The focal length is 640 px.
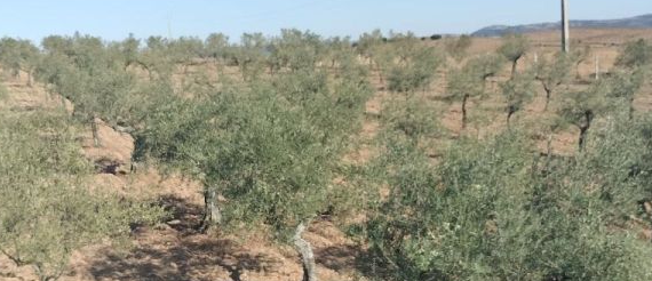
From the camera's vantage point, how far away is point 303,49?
6829 cm

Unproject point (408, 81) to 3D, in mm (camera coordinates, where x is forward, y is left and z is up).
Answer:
(51671, -6767, 4813)

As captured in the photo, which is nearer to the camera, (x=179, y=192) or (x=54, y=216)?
(x=54, y=216)

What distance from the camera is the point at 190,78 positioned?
206 ft

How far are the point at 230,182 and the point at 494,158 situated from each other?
950 centimetres

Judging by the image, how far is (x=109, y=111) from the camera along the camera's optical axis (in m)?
33.7

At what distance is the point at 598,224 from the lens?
12.8 metres

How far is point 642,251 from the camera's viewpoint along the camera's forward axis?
12278mm

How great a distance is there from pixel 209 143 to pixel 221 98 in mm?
3877

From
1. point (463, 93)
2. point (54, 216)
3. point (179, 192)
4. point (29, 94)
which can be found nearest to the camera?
point (54, 216)

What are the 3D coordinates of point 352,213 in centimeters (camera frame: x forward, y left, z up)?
(2369, -100, -270)

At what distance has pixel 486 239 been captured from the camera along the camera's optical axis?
40.6 feet

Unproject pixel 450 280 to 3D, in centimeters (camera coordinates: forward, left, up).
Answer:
(1262, -246, -277)

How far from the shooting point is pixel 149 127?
92.7 ft

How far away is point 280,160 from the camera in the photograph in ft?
63.7

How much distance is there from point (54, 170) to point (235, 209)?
17.6 ft

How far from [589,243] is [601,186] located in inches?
101

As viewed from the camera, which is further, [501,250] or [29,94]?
[29,94]

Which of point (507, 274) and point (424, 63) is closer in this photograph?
point (507, 274)

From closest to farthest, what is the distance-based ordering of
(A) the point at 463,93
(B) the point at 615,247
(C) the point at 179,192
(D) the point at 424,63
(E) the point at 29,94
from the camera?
(B) the point at 615,247 < (C) the point at 179,192 < (A) the point at 463,93 < (D) the point at 424,63 < (E) the point at 29,94

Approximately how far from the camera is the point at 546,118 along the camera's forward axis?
127ft

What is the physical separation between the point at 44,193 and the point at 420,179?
941 centimetres

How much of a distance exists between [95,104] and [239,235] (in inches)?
631
